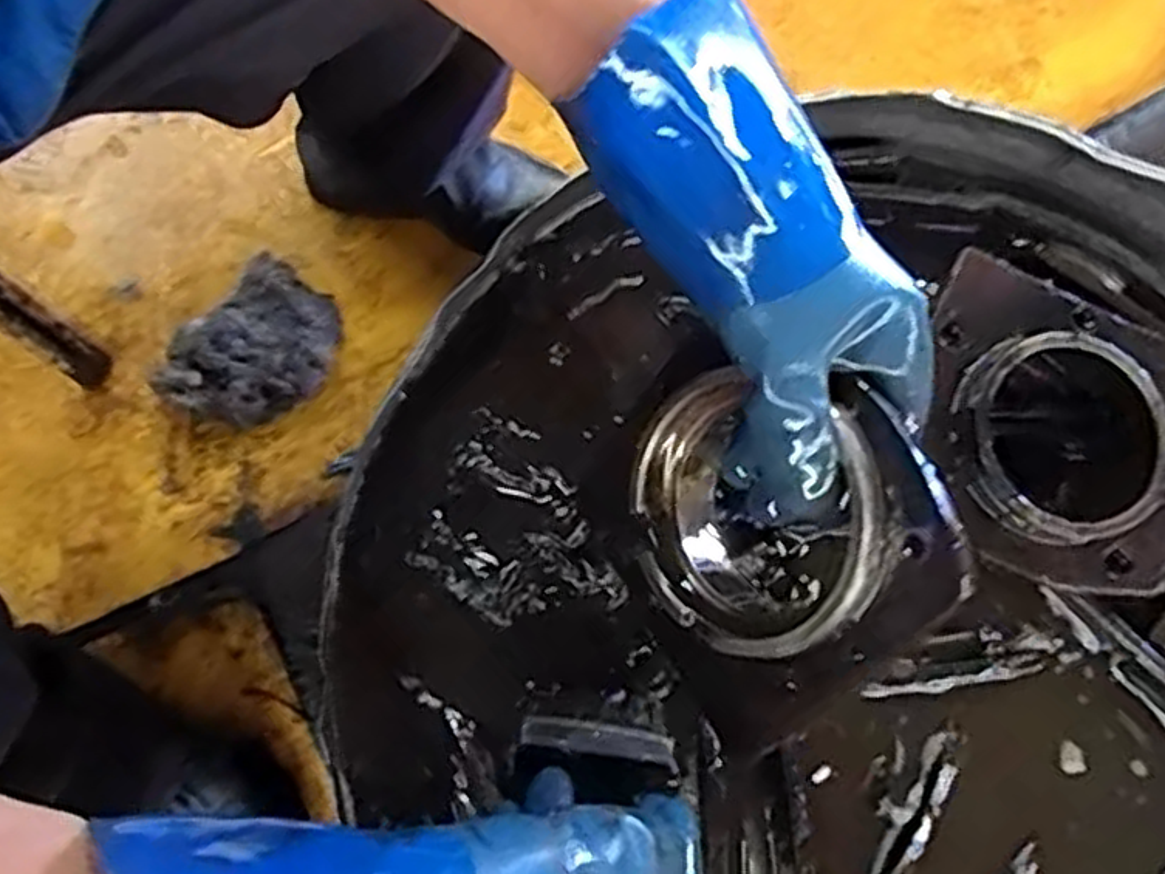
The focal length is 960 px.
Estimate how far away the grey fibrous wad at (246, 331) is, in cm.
88.6
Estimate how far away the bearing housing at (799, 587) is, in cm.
40.9
